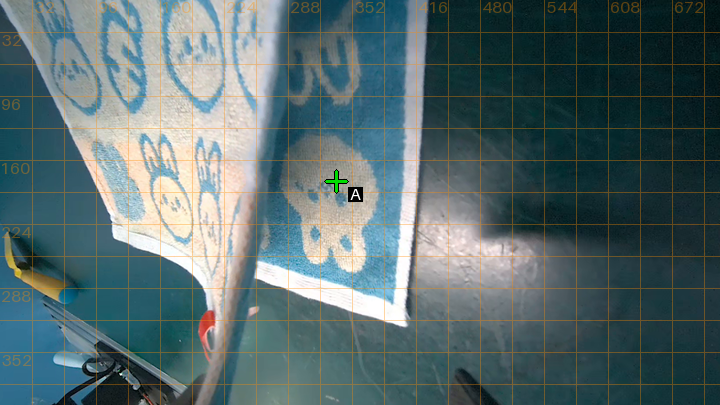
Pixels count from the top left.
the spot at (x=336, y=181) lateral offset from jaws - right 7 millimeters
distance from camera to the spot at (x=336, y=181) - 134 millimeters
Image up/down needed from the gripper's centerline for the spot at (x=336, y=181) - up
